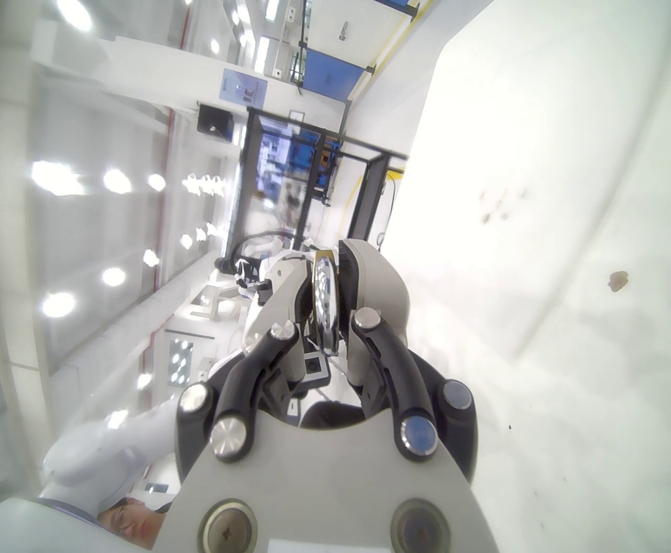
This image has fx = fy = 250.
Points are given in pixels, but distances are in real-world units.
distance from pixel <114, 264> to pixel <142, 341> ... 132 centimeters
depth to pixel <216, 287> ... 516 centimeters
pixel <512, 235> distance to camera ... 24 centimeters
farther from lens, pixel <463, 332> or pixel <114, 264> ... Pixel <114, 264>
pixel <356, 33> z-depth ... 293 centimeters
pixel <142, 341> z distance from camera ... 384 centimeters
